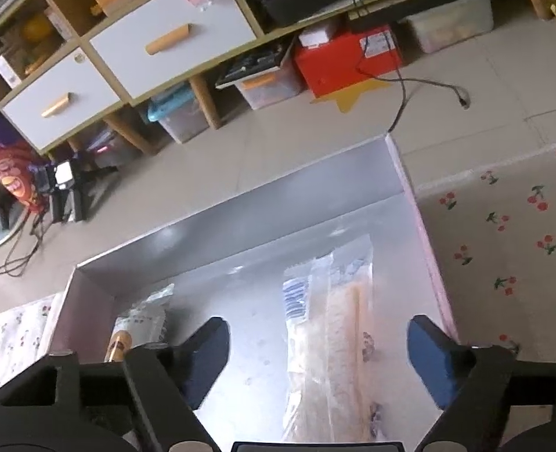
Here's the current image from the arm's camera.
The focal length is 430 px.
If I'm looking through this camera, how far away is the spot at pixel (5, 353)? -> 0.375 metres.
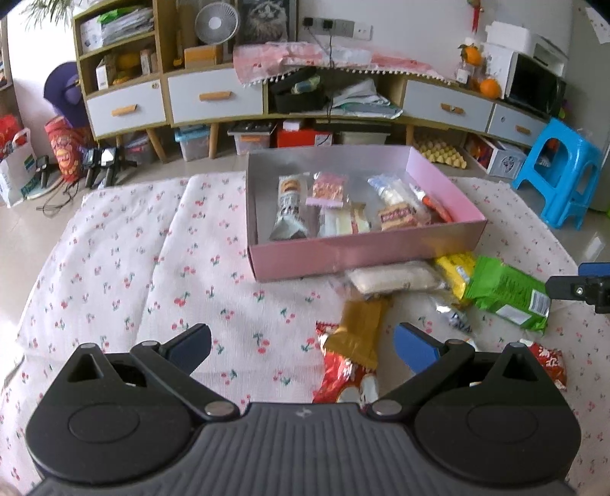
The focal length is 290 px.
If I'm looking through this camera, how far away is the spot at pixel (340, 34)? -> 0.962 metres.
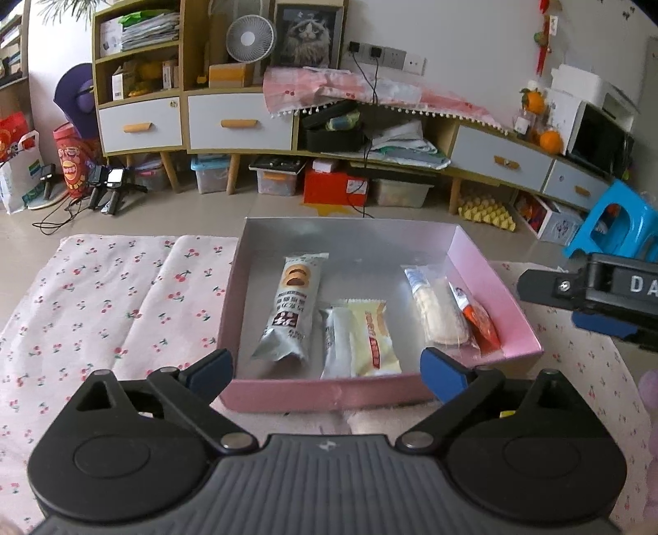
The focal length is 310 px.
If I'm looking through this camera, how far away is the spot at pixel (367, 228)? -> 0.337 metres.
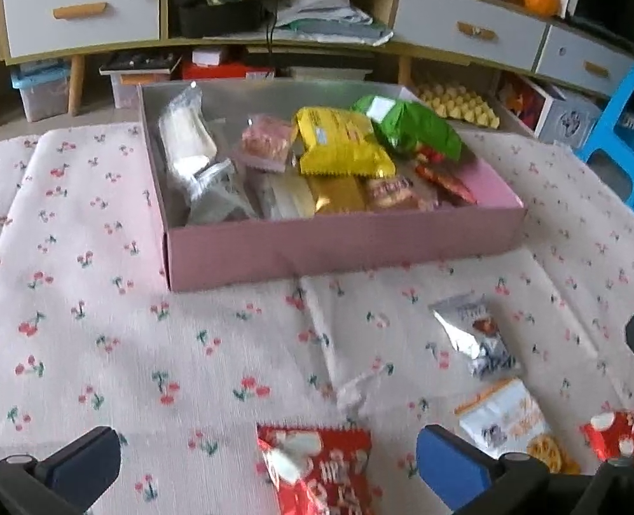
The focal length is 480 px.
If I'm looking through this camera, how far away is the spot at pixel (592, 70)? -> 1.250 metres.
